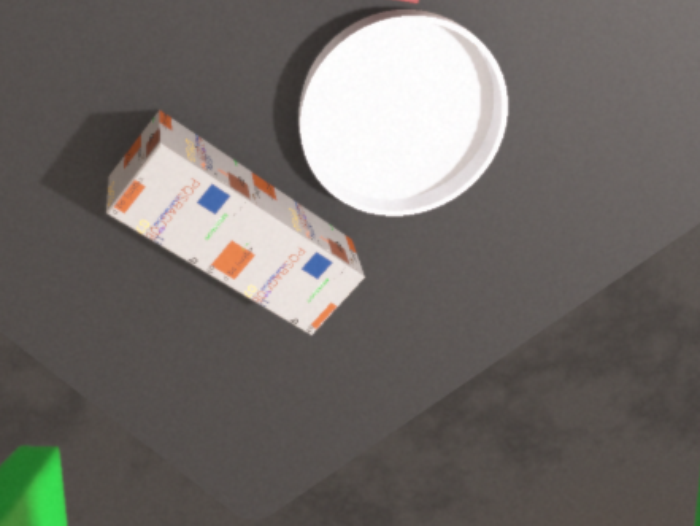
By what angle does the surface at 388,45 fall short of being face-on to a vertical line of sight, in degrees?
0
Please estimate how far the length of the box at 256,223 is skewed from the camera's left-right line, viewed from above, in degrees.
41
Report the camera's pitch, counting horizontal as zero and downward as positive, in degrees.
58
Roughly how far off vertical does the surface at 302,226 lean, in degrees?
1
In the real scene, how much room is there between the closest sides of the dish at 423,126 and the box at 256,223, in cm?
1.7
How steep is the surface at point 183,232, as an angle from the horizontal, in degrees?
0
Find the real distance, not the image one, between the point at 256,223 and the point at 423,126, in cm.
9.1
